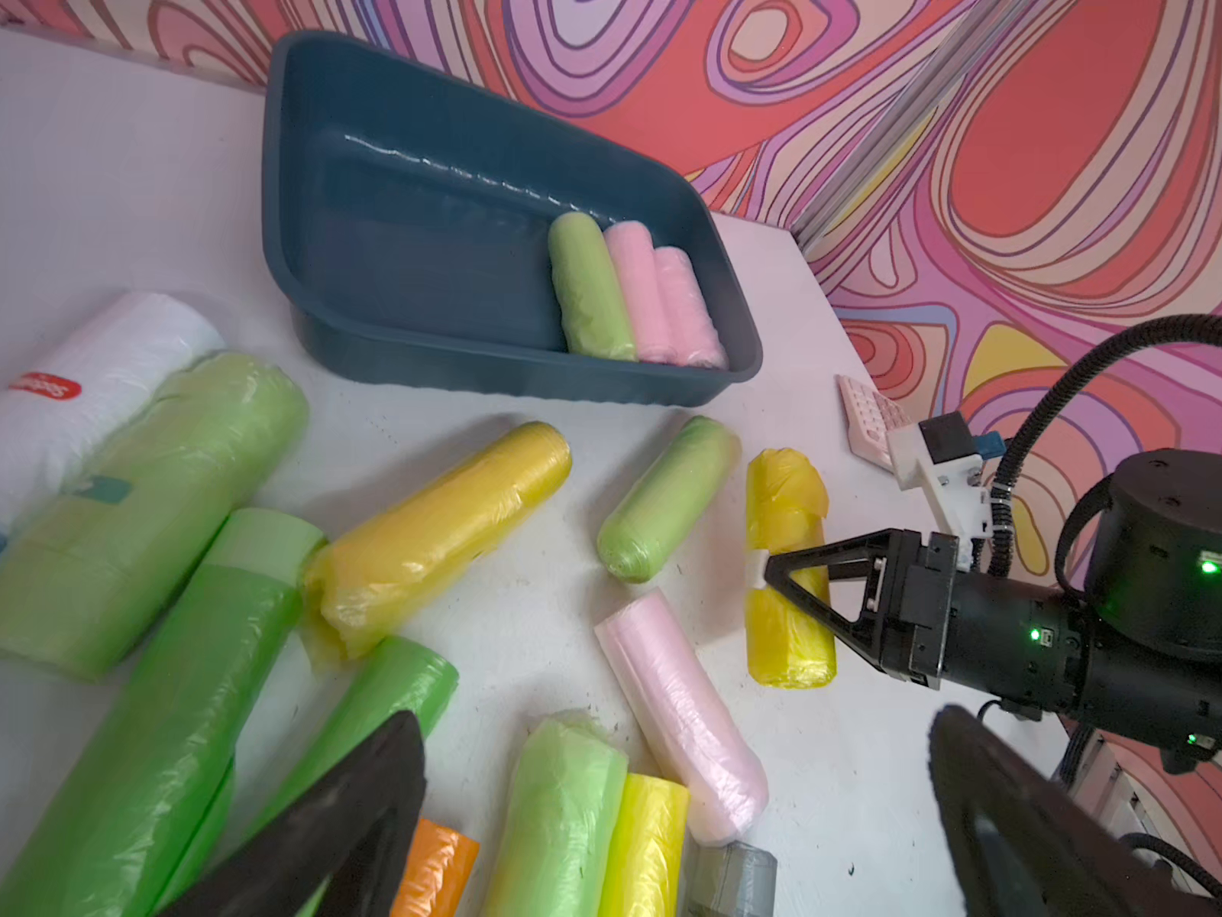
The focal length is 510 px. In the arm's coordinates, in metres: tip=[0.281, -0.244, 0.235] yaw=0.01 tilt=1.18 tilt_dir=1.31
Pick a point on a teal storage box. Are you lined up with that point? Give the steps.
Teal storage box: at (428, 199)
Going straight down, the gripper lands at: (420, 811)
Gap right in the picture ≈ -0.103 m
Gap up in the picture ≈ 0.385 m
Picture right, in the arm's axes = (cos(yaw), sin(yaw)) = (cos(0.01), sin(0.01)) = (1.000, 0.010)
Picture up, in the arm's axes = (-sin(yaw), cos(yaw)) = (-0.010, 1.000)
Move = gap right · picture right + gap up · picture up = -0.103 · (1.000, 0.010) + 0.385 · (-0.010, 1.000) = (-0.107, 0.384) m
New position = tip + move = (0.281, -0.244) + (-0.107, 0.384) = (0.174, 0.140) m
Distance to move = √((-0.107)² + 0.384²) = 0.399 m
Lined up (within 0.02 m)? 0.399 ≥ 0.02, so no
